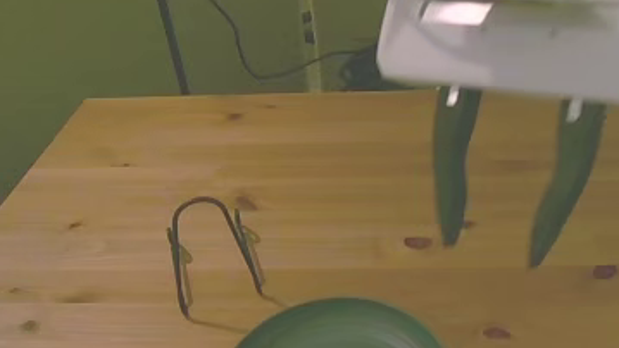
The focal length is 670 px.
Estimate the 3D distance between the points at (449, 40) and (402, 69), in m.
0.039
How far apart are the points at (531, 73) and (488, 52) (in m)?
0.031
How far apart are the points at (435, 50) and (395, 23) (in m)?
0.037
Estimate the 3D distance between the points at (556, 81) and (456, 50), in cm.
6.9
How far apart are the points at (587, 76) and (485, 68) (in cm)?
6.3
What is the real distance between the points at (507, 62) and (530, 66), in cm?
1.4
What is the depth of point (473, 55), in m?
0.409
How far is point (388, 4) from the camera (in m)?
0.445
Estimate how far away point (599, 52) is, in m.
0.365
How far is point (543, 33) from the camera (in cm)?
38.5
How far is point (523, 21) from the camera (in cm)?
39.3
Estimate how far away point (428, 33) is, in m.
0.430
